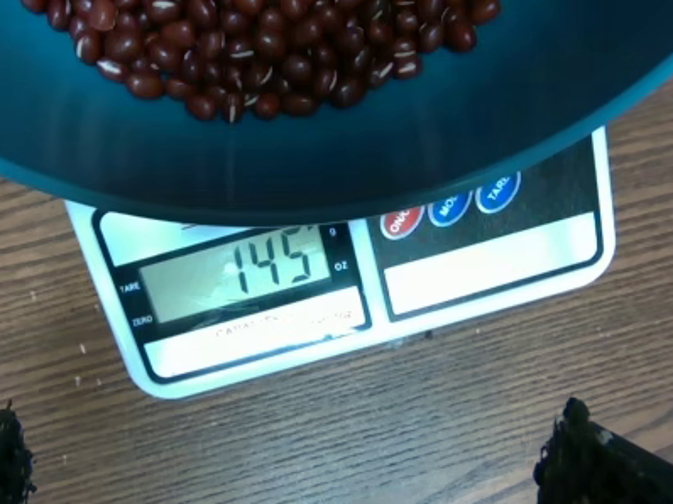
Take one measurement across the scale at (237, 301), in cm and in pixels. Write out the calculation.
Actual span ~ 15.3 cm
Edge pixels: (101, 303), (612, 232)
Apparent span = sqrt((612 - 101)**2 + (303 - 232)**2) = 516 px
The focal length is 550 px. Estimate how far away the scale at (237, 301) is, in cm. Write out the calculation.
Distance from the camera = focal length * actual span / apparent span = 550 * 15.3 / 516 = 16.3 cm
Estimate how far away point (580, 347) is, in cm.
18.7
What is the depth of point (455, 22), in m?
0.121
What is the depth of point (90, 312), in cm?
17.5
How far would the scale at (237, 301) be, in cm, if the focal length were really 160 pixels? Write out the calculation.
Distance from the camera = focal length * actual span / apparent span = 160 * 15.3 / 516 = 4.7 cm
